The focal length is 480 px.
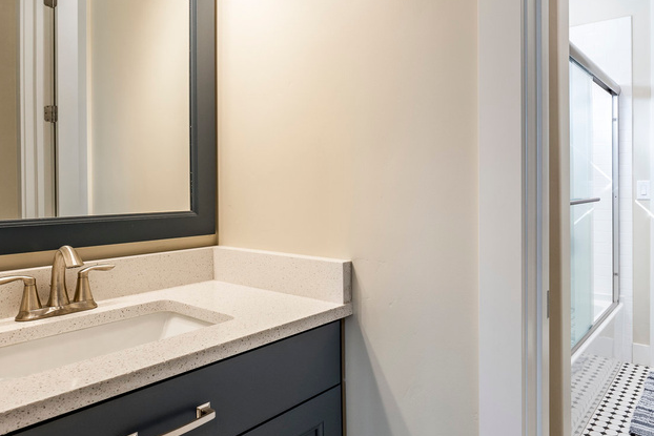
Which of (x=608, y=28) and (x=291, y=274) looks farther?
(x=608, y=28)

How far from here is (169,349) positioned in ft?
3.05

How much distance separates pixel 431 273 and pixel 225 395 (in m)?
0.48

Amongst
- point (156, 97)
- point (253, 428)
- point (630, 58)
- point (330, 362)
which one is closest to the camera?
point (253, 428)

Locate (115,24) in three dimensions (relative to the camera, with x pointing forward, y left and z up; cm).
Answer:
(135, 55, 52)

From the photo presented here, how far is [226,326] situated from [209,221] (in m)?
0.57

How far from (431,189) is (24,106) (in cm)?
96

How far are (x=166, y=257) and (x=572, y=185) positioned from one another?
159 centimetres

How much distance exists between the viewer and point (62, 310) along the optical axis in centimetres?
121

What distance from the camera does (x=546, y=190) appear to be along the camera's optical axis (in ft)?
3.28

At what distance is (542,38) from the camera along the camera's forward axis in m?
0.95

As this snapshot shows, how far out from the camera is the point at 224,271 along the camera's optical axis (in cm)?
153

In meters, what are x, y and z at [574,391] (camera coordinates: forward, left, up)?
(1.80, -0.96, -0.67)

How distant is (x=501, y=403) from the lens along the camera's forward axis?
983 millimetres

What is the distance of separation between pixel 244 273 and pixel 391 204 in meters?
0.55

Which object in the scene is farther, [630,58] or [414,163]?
[630,58]

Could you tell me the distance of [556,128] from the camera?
131 centimetres

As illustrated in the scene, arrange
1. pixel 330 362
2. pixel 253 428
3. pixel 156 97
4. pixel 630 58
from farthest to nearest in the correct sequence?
pixel 630 58, pixel 156 97, pixel 330 362, pixel 253 428

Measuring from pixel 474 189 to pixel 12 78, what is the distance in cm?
107

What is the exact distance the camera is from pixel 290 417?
1.10 metres

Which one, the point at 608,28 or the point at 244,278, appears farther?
the point at 608,28

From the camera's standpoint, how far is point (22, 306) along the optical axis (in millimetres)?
1182

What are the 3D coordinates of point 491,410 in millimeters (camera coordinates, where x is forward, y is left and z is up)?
(997, -346, -398)
